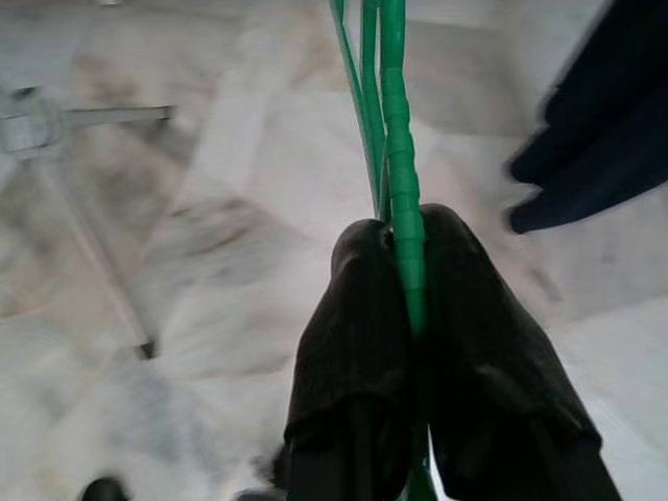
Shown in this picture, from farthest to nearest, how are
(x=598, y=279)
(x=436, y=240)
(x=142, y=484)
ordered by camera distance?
(x=598, y=279)
(x=142, y=484)
(x=436, y=240)

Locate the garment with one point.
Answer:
(604, 135)

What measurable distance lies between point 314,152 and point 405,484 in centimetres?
77.8

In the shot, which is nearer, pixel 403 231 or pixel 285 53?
pixel 403 231

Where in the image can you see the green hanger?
(398, 124)

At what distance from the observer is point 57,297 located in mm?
757

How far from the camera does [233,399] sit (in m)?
0.661

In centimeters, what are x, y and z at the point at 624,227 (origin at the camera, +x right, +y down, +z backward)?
(54.6, -3.4, -80.2)

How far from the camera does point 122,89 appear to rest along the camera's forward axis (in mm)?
844

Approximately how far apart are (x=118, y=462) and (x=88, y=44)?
2.624 ft

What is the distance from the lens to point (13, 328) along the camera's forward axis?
29.41 inches

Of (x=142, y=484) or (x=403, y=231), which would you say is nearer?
(x=403, y=231)

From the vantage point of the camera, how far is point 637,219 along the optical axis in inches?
31.74

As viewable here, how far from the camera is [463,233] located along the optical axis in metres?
0.073

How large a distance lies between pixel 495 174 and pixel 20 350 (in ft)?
2.976

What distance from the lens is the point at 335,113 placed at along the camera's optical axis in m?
0.833

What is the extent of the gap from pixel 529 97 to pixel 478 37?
0.169 meters

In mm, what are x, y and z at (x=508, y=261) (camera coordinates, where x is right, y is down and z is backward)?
(313, 29, -768)

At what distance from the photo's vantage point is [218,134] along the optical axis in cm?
82.3
